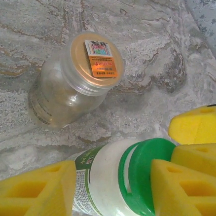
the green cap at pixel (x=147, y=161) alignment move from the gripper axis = right 17mm, up 2mm
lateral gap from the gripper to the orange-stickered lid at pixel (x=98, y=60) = left 9mm
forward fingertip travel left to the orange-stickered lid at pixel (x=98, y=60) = 47mm
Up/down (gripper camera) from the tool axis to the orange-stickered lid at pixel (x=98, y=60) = up
